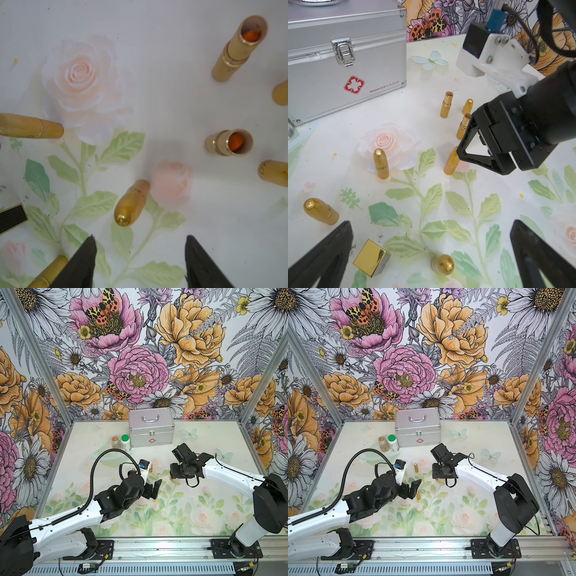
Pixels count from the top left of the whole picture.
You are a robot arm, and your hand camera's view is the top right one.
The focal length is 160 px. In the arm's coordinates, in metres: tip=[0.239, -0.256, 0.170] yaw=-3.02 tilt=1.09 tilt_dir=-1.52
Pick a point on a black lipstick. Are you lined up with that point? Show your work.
Black lipstick: pixel (371, 258)
Spot straight below the gripper: (418, 248)
Offset right in the picture ≈ -0.049 m
Offset up in the picture ≈ -0.011 m
Picture right, in the arm's axes = (cos(yaw), sin(yaw)) = (cos(-3.02), sin(-3.02)) = (-0.993, -0.121)
Picture up, in the arm's axes = (-sin(yaw), cos(yaw)) = (0.121, -0.993)
Move = offset right × picture right + offset up × picture up = -0.049 × (-0.993, -0.121) + (-0.011) × (0.121, -0.993) = (0.047, 0.017) m
Target = tip + move = (0.239, -0.256) + (0.047, 0.017) = (0.286, -0.239) m
Length of the move = √(0.047² + 0.017²) = 0.050 m
Lined up (within 0.02 m)? 0.050 ≥ 0.02, so no
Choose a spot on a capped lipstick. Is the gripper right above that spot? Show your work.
Capped lipstick: pixel (380, 162)
Spot straight below the gripper: (418, 248)
Offset right in the picture ≈ -0.064 m
Offset up in the picture ≈ 0.098 m
Picture right, in the arm's axes = (cos(yaw), sin(yaw)) = (cos(-3.02), sin(-3.02)) = (-0.993, -0.121)
Picture up, in the arm's axes = (-sin(yaw), cos(yaw)) = (0.121, -0.993)
Move = offset right × picture right + offset up × picture up = -0.064 × (-0.993, -0.121) + 0.098 × (0.121, -0.993) = (0.075, -0.090) m
Target = tip + move = (0.239, -0.256) + (0.075, -0.090) = (0.314, -0.346) m
Length of the move = √(0.075² + (-0.090)²) = 0.117 m
Lined up (within 0.02 m)? 0.117 ≥ 0.02, so no
